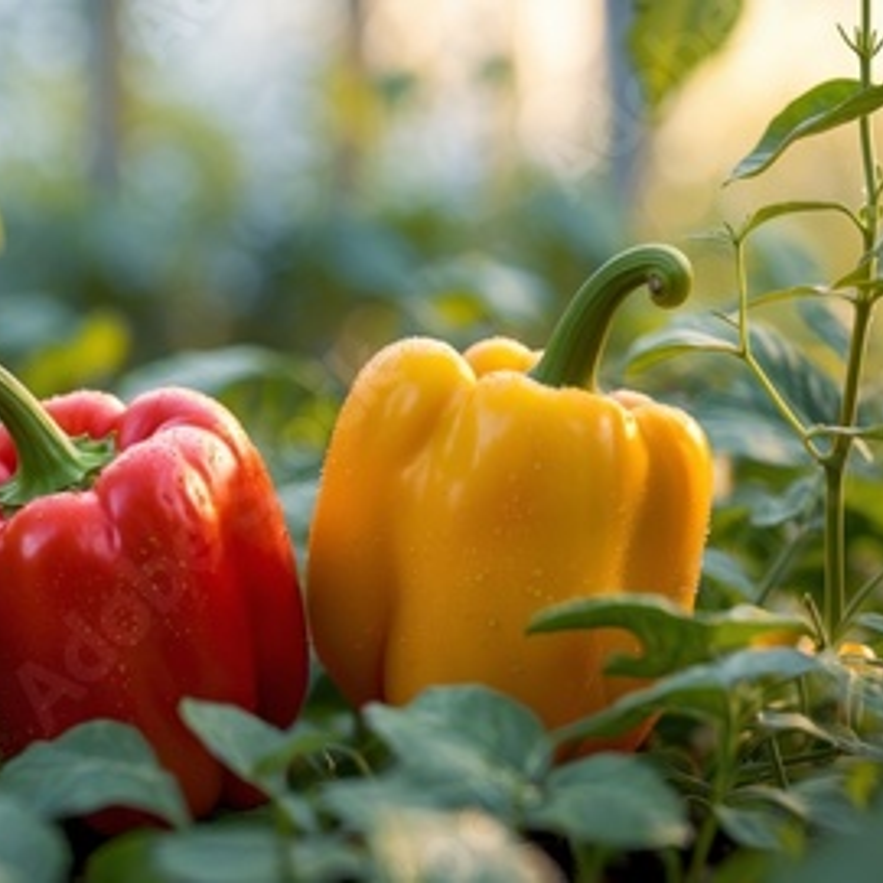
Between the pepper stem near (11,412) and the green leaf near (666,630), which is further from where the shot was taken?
The farther one is the pepper stem.

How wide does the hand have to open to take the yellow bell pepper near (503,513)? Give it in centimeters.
Probably around 9.8 centimeters.

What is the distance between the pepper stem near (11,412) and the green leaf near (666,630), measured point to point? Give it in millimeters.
I'd say 158 millimeters.

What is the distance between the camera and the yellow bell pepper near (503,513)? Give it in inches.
21.6 inches or so.

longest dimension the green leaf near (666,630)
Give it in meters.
It's 0.053 meters long.

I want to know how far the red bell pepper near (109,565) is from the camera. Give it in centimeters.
Around 55.4 centimeters.

